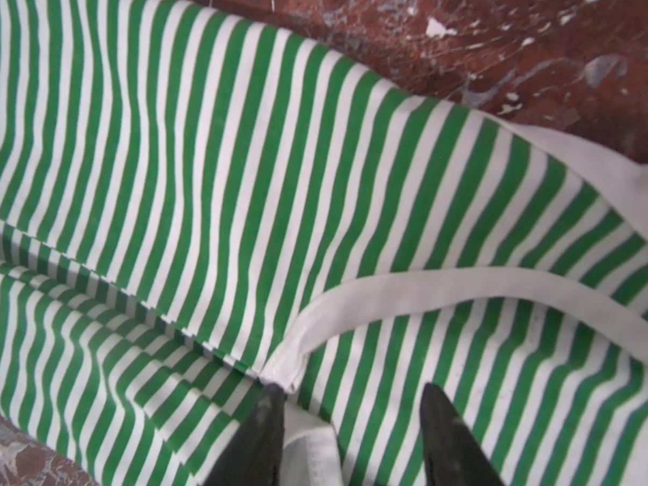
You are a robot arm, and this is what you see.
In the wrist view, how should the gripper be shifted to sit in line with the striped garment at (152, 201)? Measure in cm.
left: 7.5, then up: 2.0
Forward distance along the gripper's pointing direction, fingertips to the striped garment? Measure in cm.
6.5
